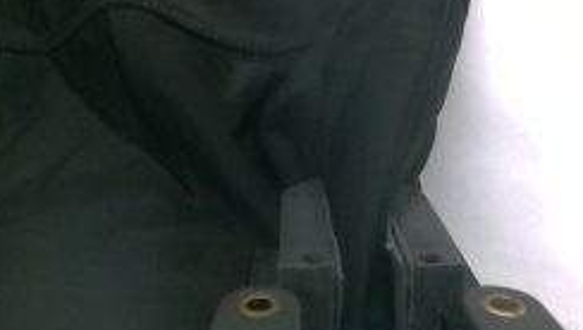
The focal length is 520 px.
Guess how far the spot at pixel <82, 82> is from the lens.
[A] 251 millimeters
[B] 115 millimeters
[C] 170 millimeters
[C]
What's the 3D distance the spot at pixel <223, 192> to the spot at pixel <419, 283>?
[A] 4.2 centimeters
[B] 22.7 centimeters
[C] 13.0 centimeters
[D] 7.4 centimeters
[D]
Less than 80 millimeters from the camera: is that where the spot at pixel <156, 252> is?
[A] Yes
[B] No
[B]
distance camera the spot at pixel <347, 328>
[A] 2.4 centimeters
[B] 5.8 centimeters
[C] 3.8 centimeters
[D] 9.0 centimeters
[D]
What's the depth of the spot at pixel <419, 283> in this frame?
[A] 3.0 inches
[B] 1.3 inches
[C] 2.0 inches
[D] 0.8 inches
[A]
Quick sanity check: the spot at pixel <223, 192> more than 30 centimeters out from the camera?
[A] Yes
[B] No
[B]
